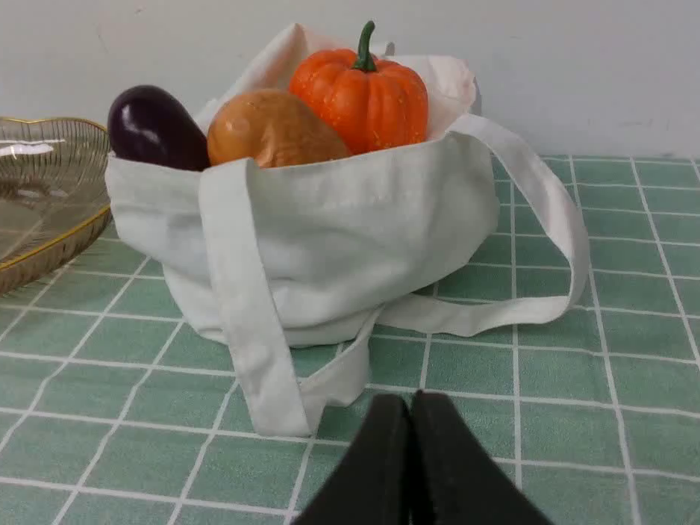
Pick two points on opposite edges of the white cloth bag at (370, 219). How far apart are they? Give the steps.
Actual size ~ 20.0 cm
Endpoints: (180, 309), (528, 146)
Size in the image = sqrt((528 - 180)**2 + (309 - 146)**2) = 384 px
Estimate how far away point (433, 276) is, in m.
0.351
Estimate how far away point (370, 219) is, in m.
0.309
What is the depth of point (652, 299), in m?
0.410
